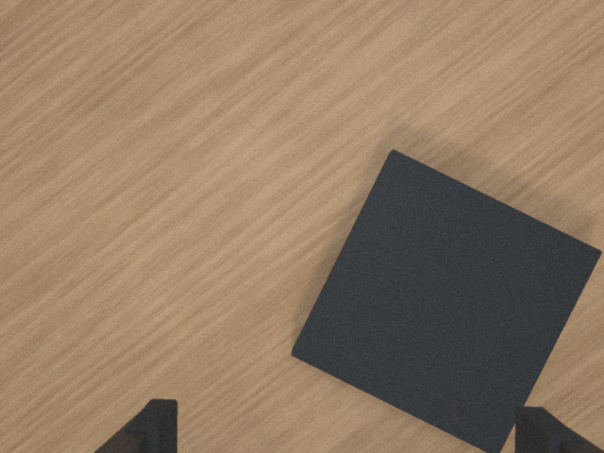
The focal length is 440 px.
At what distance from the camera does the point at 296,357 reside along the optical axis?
0.648 feet

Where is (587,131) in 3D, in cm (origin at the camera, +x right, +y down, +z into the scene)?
(13.1, -4.3, 20.2)

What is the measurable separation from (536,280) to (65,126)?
0.226m

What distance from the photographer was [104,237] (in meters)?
0.207

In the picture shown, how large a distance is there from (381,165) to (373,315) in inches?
2.70

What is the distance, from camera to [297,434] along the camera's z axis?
207mm

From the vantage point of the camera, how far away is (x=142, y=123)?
0.676 ft

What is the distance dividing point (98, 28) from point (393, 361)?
0.670 ft

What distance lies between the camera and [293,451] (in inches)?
8.16

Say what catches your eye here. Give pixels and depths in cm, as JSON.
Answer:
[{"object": "tile", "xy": [444, 302], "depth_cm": 19.6}]

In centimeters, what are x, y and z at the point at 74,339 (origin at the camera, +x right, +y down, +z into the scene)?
(-10.8, 5.3, 20.8)

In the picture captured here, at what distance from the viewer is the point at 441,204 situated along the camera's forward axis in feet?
0.641

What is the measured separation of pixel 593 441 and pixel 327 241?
154 millimetres

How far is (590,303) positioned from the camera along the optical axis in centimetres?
20.4

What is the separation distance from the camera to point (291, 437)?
0.680 feet
